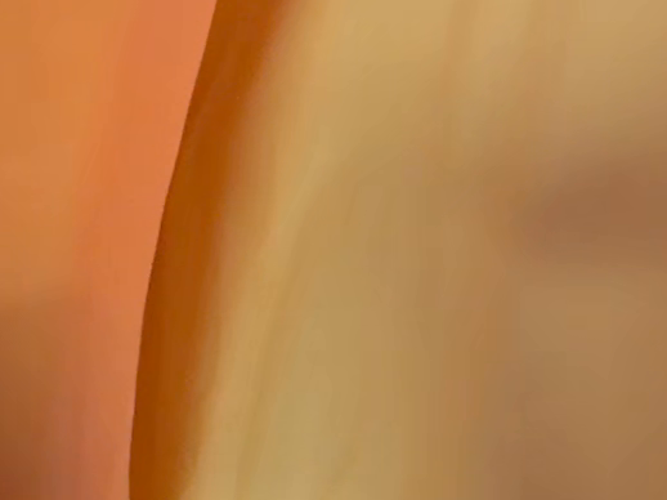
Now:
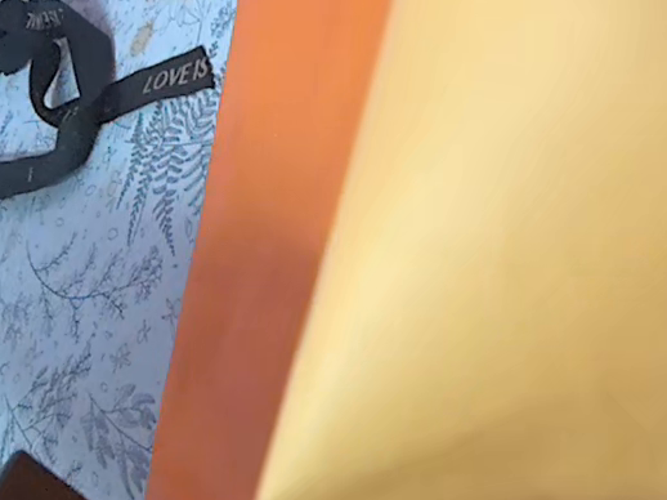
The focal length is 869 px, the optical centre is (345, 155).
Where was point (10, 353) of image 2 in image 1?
out of view
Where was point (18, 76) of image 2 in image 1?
out of view
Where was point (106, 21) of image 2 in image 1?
out of view
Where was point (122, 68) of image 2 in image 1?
out of view
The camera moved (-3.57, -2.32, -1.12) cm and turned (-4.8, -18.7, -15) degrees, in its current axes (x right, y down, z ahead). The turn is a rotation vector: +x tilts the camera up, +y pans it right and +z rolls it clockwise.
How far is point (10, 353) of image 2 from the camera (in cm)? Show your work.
In image 1: out of view, so can't triangulate
Depth ≈ 47.1 cm
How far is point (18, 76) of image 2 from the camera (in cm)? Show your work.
In image 1: out of view, so can't triangulate
Depth ≈ 61.6 cm
